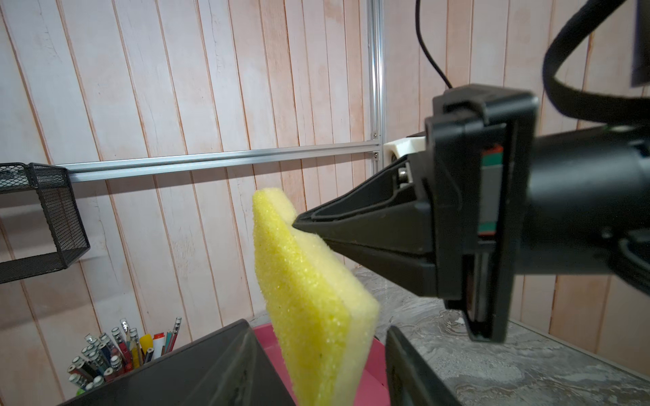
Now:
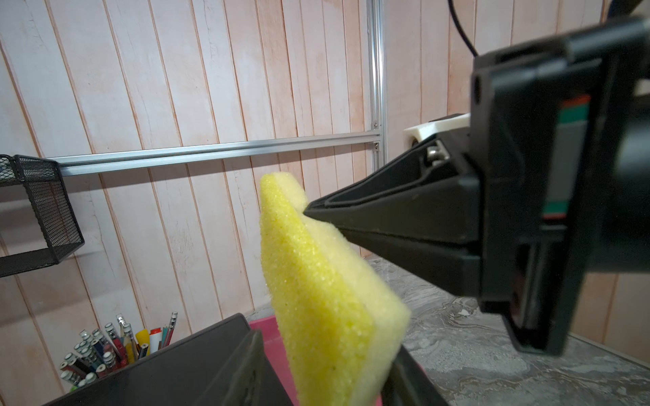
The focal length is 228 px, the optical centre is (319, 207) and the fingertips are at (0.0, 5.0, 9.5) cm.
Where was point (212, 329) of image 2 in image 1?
[215, 335]
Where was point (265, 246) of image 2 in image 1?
[259, 256]
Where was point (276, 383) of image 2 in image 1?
[280, 386]
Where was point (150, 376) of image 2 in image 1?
[152, 379]
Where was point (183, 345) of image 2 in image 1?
[186, 351]
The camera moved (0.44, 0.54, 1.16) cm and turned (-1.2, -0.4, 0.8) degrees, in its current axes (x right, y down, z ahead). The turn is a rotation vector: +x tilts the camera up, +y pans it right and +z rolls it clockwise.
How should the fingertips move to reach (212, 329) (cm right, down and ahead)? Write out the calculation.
In image 1: (215, 335)
Lens distortion: small, but non-square pixels can throw off triangulation
Estimated depth ≈ 24.3 cm
Right of the camera ≈ -11.4 cm
Down from the camera ≈ 12.1 cm
Offset = (right, down, depth) − fingertips = (-11.4, 12.1, 24.3) − (0.0, 5.0, 9.5) = (-11.4, 7.1, 14.8) cm
If I closed now, would that point be between the fingertips? no
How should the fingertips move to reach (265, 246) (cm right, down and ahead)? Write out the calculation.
In image 1: (259, 256)
Lens distortion: small, but non-square pixels can throw off triangulation
Estimated depth ≈ 13.5 cm
Right of the camera = (x − centre x) × depth ÷ focal length = (265 − 319) × 13.5 ÷ 228 = -3.2 cm
Down from the camera = (y − centre y) × depth ÷ focal length = (246 − 207) × 13.5 ÷ 228 = 2.3 cm
Offset = (right, down, depth) − fingertips = (-3.2, 2.3, 13.5) − (0.0, 5.0, 9.5) = (-3.2, -2.7, 4.0) cm
If I closed now, would that point be between the fingertips? no
